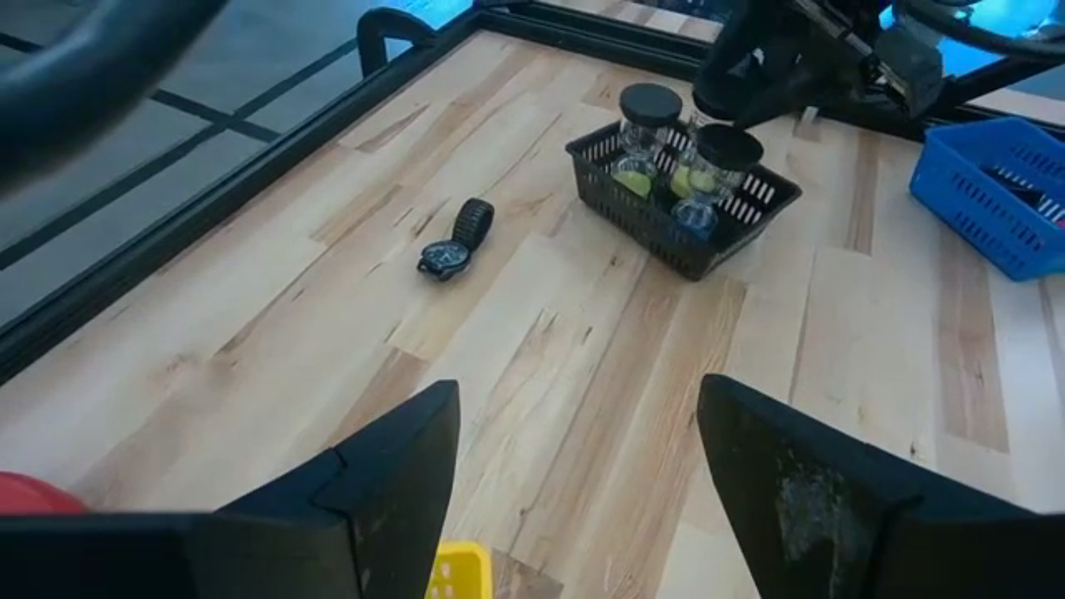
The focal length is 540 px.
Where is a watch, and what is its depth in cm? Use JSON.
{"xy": [445, 255], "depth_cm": 39.9}
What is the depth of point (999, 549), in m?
0.046
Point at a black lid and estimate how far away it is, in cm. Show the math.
Position in the image: (653, 105)
Edges: (621, 105), (681, 105)
Span in pixels = 681 - 621 = 60 px
True span ≈ 4.4 cm
Depth = focal length · true span / span in pixels = 540 · 4.4 / 60 = 39.6 cm
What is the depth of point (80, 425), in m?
0.315
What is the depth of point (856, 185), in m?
0.510
